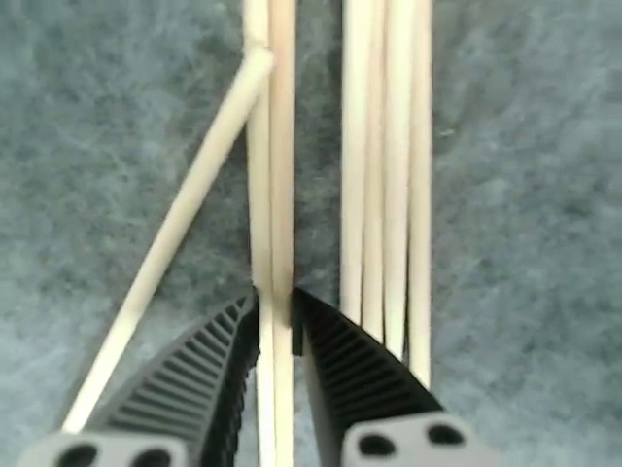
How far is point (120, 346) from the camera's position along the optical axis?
12.6 cm

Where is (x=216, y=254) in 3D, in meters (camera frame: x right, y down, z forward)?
(-0.023, 0.007, 0.118)

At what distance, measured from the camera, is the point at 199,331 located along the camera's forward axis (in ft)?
0.336

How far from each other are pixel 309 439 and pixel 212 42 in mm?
120

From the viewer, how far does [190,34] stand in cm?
9.6

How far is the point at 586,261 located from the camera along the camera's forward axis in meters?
0.116

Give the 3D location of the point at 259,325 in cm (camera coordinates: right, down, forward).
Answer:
(-1.1, 2.6, 11.9)

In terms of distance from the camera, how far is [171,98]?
0.101m

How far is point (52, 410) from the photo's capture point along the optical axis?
0.135 m

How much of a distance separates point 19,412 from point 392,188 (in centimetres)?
13.0

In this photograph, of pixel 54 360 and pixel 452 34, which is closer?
pixel 452 34

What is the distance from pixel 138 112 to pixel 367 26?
54mm

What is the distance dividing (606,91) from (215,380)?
10.4cm

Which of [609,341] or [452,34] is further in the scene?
[609,341]

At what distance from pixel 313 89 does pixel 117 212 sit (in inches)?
2.27

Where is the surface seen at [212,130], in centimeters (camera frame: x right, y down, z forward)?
(-2.0, -2.3, 10.2)

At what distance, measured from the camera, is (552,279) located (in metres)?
0.119

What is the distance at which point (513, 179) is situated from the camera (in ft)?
0.343

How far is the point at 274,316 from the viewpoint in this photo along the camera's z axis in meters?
0.122

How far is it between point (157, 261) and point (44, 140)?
0.126 ft
